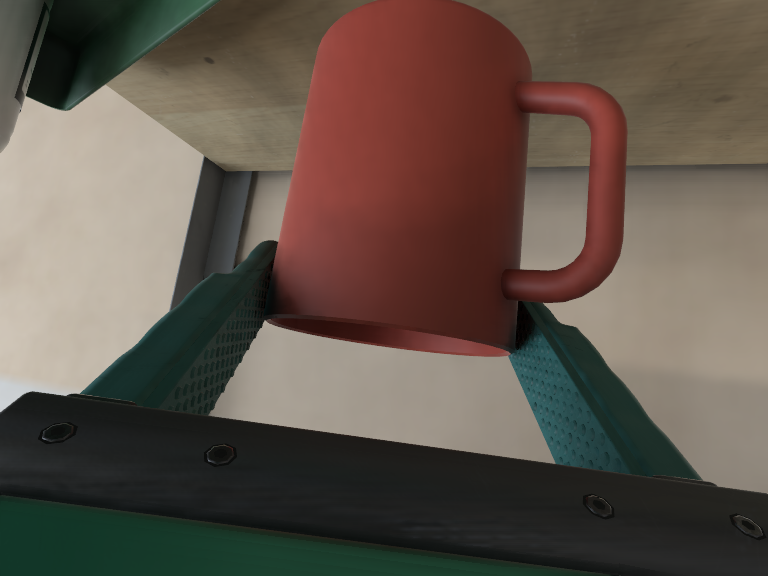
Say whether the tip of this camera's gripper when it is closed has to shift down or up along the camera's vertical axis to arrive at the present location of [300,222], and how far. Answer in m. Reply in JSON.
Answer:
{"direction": "up", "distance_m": 0.021}

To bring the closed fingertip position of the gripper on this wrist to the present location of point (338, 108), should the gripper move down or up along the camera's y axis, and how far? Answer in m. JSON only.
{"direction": "up", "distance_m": 0.062}

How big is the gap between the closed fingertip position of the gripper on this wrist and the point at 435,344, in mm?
41

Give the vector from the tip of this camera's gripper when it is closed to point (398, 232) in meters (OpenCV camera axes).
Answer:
(0.001, -0.016, -0.064)

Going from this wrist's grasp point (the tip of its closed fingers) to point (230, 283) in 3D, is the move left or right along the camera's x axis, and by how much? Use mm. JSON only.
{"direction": "left", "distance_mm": 54}

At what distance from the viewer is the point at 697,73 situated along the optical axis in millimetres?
272

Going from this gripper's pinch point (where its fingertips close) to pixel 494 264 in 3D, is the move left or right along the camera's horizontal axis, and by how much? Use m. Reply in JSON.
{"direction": "right", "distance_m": 0.033}

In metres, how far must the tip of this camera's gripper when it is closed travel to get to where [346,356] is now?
0.243

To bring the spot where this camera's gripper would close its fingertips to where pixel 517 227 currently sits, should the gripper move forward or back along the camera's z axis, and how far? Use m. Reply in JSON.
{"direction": "back", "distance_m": 0.039}

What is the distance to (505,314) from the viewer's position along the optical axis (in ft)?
0.519

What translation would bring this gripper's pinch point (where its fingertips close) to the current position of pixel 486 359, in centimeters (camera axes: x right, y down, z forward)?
(8.5, 6.3, 18.9)

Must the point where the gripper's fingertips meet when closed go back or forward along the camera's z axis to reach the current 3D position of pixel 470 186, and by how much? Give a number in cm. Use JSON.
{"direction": "back", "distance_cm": 5.6}

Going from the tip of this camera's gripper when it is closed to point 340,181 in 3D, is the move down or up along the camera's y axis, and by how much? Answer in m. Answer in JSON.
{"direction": "up", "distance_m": 0.034}

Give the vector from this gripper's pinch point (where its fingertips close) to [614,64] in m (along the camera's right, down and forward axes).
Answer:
(0.133, -0.131, 0.066)

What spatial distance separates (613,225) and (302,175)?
10.6 cm

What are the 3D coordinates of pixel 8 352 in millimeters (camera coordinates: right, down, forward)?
(-472, 81, 579)

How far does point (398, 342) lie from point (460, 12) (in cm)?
14.5

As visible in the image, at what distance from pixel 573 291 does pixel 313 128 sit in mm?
108

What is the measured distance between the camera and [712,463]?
13.12 inches

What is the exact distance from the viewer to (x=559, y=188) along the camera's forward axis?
41.0 cm
